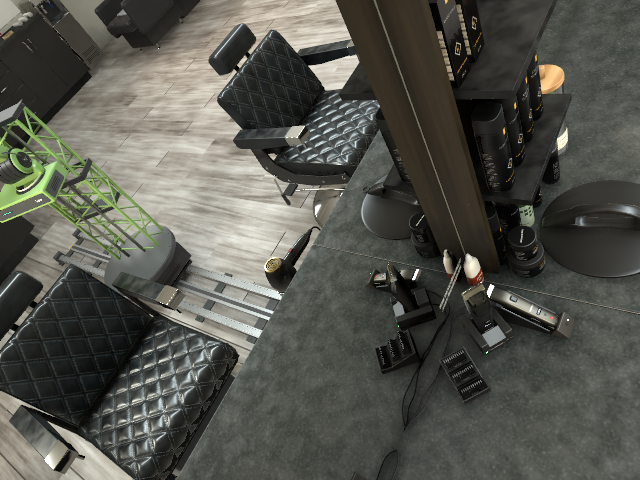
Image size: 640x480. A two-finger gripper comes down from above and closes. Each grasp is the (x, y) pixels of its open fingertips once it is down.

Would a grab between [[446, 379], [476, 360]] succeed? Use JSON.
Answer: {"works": true}

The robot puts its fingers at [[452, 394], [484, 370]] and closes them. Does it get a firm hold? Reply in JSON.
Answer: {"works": true}

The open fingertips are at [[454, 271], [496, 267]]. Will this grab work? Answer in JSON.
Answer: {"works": false, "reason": "misses"}

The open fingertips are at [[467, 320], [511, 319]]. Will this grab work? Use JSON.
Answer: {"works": false, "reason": "slips"}

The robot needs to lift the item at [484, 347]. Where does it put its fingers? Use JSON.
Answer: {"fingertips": [[459, 304], [488, 286]]}

